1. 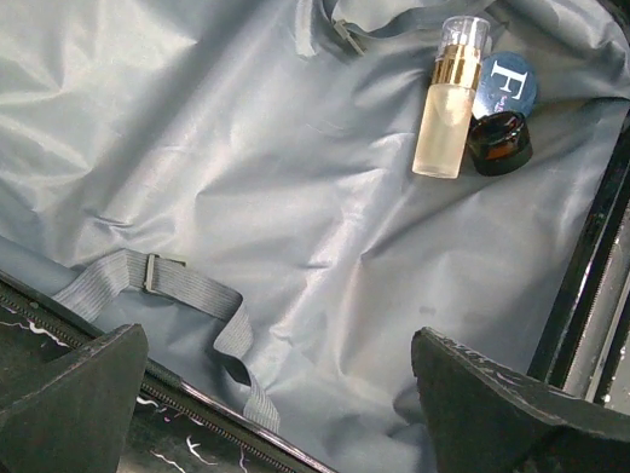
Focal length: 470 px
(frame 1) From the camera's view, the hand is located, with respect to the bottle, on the left.
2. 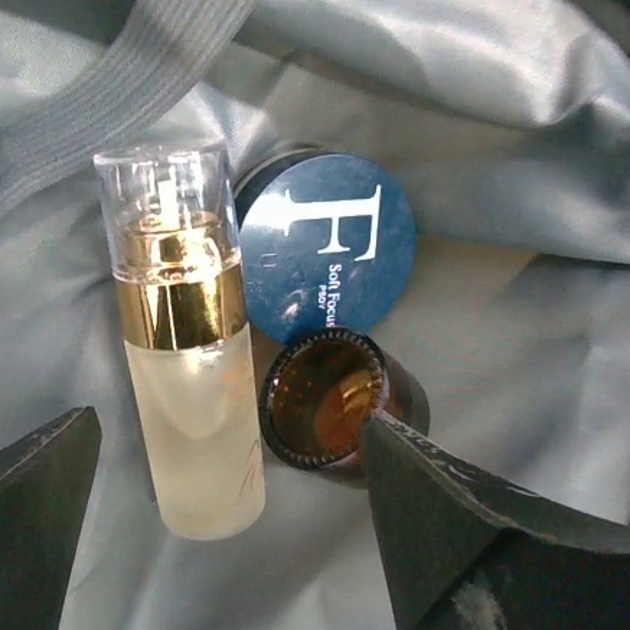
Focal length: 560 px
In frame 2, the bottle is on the left.
